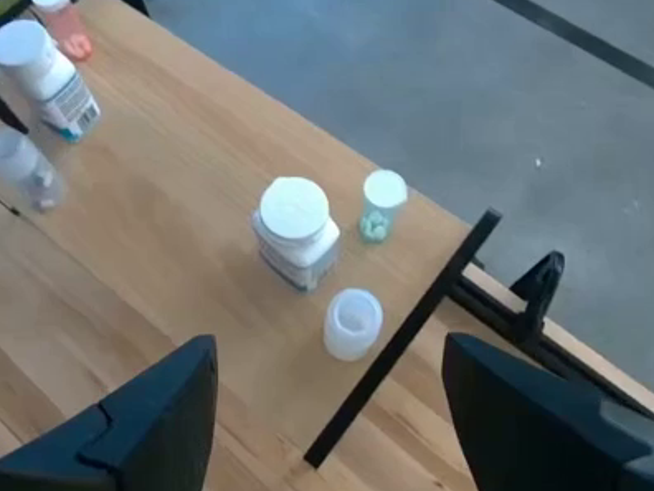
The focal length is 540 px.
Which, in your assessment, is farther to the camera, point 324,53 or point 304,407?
point 324,53

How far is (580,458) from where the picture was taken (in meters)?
0.066

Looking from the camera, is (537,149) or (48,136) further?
(537,149)

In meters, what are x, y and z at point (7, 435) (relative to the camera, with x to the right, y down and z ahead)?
(-0.294, 0.175, 0.462)

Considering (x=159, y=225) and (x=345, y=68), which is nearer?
(x=159, y=225)

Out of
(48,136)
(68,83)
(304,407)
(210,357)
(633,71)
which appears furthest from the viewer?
(633,71)

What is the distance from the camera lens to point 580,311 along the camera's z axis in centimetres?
143.4

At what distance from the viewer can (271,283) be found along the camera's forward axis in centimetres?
37.5

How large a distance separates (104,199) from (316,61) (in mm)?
1453

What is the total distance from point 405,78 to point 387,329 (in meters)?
1.484

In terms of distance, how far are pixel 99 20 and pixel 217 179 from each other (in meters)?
0.198

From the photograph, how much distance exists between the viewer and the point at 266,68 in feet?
5.636

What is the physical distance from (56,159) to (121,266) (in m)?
0.111

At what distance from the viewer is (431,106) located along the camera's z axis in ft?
5.492

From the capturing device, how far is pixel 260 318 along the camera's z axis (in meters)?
0.365

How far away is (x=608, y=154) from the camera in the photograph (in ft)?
5.327

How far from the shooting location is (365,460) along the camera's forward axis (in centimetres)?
47.2

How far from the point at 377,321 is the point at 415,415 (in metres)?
0.219

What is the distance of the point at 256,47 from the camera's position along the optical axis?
5.752 feet

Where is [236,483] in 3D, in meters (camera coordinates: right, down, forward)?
(-0.080, 0.210, 0.459)

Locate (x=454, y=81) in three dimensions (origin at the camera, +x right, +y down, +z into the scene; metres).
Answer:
(0.394, -0.508, 1.713)

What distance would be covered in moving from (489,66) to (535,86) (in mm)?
153

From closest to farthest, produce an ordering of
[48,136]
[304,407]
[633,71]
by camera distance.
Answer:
1. [304,407]
2. [48,136]
3. [633,71]
